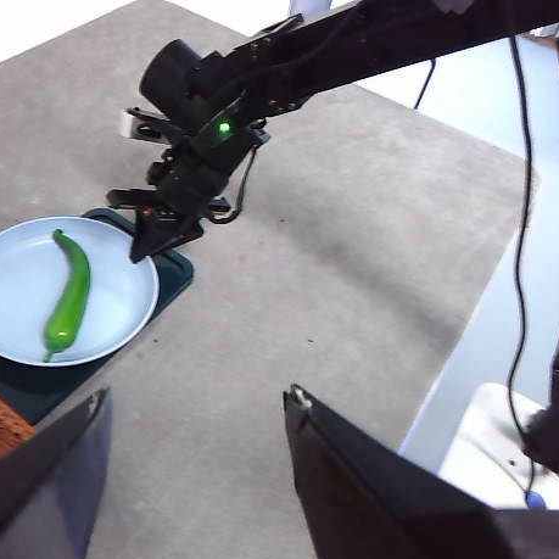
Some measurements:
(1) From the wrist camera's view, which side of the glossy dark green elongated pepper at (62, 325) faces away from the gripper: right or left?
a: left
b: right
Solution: a
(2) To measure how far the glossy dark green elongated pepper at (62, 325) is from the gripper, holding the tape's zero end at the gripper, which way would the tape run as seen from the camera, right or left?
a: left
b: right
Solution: a
